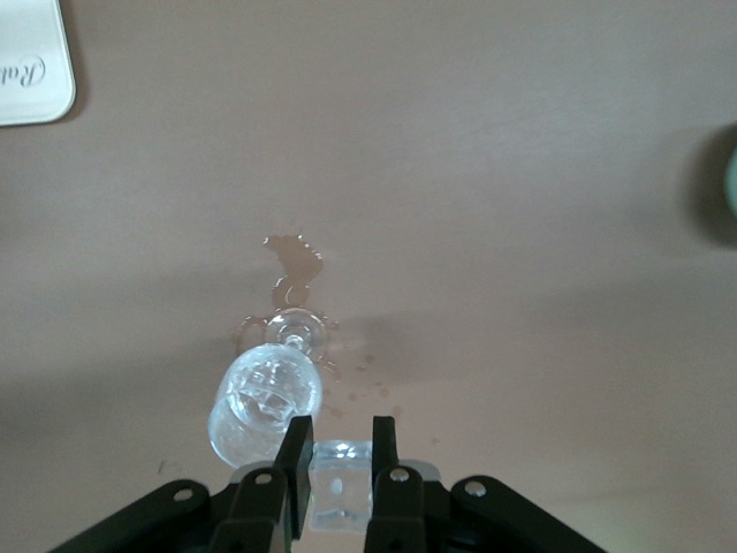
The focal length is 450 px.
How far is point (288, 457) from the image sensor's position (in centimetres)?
12.9

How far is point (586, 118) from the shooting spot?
0.45 m

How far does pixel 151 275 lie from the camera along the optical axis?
0.47 meters

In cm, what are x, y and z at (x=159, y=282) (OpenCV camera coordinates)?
(-22.7, 0.5, 47.6)

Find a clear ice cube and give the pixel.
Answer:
(337, 456)

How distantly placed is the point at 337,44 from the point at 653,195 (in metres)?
0.36

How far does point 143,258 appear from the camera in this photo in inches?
18.56

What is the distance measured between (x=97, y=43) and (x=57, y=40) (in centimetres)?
3.9

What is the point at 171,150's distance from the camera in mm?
452

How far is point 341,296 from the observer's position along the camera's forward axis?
481 millimetres

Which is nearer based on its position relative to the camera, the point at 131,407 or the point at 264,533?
the point at 264,533

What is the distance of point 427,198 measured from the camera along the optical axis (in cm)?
46.4

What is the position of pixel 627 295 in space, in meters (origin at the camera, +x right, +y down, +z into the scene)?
(0.281, 0.019, 0.485)

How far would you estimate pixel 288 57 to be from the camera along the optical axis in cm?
43.6

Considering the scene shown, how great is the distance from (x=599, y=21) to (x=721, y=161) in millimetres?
194

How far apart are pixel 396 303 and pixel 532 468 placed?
10.19 inches

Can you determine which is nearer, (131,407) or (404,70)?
(404,70)

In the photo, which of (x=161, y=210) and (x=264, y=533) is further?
(x=161, y=210)
